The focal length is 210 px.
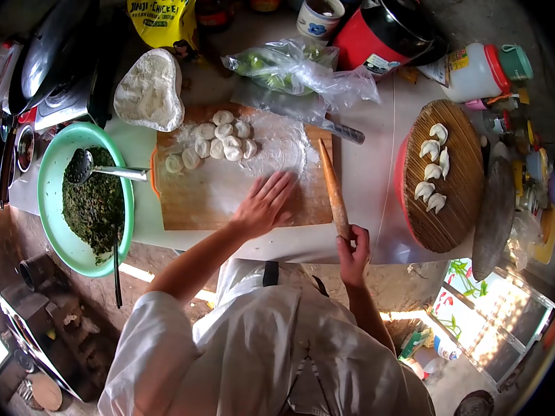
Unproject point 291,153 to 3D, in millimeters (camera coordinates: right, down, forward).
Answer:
(31, -118, 453)

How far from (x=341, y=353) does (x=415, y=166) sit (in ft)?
1.208

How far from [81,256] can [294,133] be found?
2.111 ft

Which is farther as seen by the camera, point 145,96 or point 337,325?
point 145,96

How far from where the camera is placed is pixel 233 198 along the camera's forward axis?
17.87 inches

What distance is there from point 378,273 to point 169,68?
5.536 feet

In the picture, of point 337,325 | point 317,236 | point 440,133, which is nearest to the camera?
point 337,325

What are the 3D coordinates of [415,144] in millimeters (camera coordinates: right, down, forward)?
(289, -128, 357)

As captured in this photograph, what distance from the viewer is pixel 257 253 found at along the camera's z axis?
51.6cm

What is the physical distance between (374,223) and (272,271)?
0.297 m

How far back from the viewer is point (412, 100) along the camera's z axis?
48.0cm

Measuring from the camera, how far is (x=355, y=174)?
502 mm

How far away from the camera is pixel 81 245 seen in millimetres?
400

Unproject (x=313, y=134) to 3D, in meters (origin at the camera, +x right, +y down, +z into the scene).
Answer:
(0.081, -0.163, 0.449)

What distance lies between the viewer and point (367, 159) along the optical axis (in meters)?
0.502

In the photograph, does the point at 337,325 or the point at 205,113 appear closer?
the point at 337,325

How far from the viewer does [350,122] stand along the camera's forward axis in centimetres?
46.7

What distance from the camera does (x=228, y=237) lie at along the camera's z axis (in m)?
0.392

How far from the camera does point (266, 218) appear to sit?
431 mm

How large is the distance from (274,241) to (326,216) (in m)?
0.137

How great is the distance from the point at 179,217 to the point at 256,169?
206 millimetres

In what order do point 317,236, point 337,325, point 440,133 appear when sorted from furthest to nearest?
1. point 317,236
2. point 440,133
3. point 337,325
